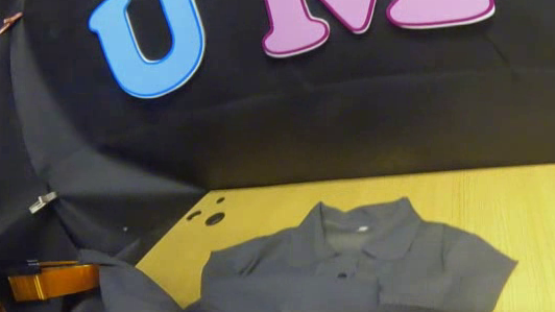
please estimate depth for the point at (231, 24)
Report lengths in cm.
Depth: 55.0 cm.
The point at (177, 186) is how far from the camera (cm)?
Looks like 99.3 cm.
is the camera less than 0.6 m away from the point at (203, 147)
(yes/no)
No
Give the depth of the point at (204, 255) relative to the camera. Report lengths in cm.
Its depth is about 66.6 cm.
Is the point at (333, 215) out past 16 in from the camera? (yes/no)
Yes
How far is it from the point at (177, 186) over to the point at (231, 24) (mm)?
My estimate is 601 mm.
